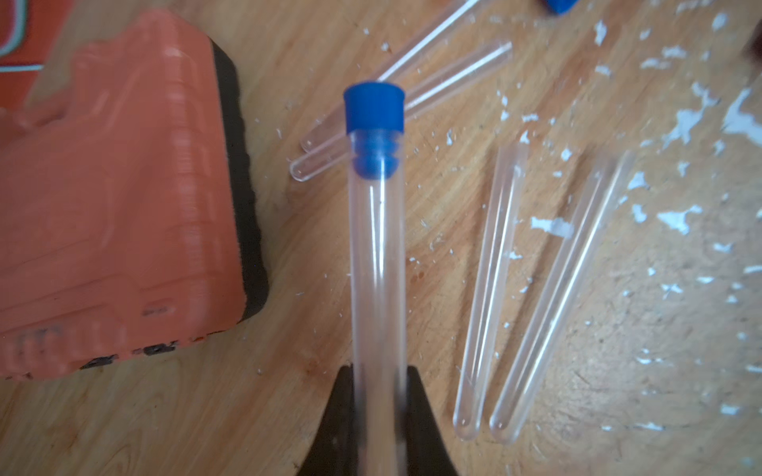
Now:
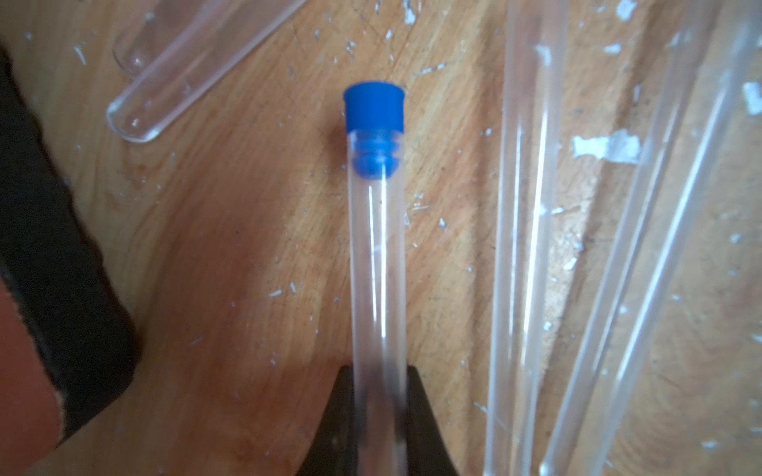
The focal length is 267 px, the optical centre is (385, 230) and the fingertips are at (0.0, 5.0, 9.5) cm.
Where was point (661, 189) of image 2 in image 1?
[579, 254]
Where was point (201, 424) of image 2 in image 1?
[290, 345]
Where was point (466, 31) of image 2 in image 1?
[478, 152]
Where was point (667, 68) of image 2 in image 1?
[584, 188]
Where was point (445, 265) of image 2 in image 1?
[449, 276]
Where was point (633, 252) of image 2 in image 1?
[557, 288]
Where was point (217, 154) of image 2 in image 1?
[336, 192]
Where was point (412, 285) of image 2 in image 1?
[428, 284]
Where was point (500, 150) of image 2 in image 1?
[487, 217]
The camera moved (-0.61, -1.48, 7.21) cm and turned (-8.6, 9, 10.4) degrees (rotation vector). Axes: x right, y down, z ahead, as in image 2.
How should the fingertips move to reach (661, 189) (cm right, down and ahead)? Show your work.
Match in image 1: (579, 254)
Lens distortion: small
Corrected for the turn = (579, 254) rotated by (8.6, -9, -10.4) degrees = (520, 185)
Parallax in x = 520 - 661 = -141 px
Pixels from centre = 520 - 385 = 135 px
Depth = (focal length * move right - pixels from centre * move ahead) / parallax = (267 * (-0.61) - 135 * 7.21) / (-141) = (-162.87 - 973.35) / (-141) = -1136.22 / (-141) = 8.1 cm
Right of the camera = (x - centre x) * depth / focal length = (661 - 385) * 8.1 / 267 = 8.4 cm
Down from the camera = (y - centre y) * depth / focal length = (189 - 230) * 8.1 / 267 = -1.2 cm
Offset = (right, down, depth) - fingertips = (8.4, -1.2, 8.1) - (0.0, 5.0, 9.5) = (8.4, -6.2, -1.4) cm
Would closing now pinch that exact spot? no
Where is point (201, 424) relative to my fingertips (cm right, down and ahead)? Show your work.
Match in image 1: (290, 345)
Lens distortion: small
Corrected for the turn = (290, 345) rotated by (8.6, -9, -10.4) degrees = (267, 325)
Parallax in y = 325 - 424 = -99 px
Pixels from centre = 325 - 230 = 95 px
Depth = (focal length * move down - pixels from centre * move ahead) / parallax = (267 * (-1.48) - 95 * 7.21) / (-99) = (-395.16 - 684.95) / (-99) = -1080.11 / (-99) = 10.9 cm
Right of the camera ≈ -7.5 cm
Down from the camera ≈ 7.5 cm
Offset = (right, down, depth) - fingertips = (-7.5, 7.5, 10.9) - (0.0, 5.0, 9.5) = (-7.5, 2.5, 1.4) cm
Would closing now pinch that exact spot? no
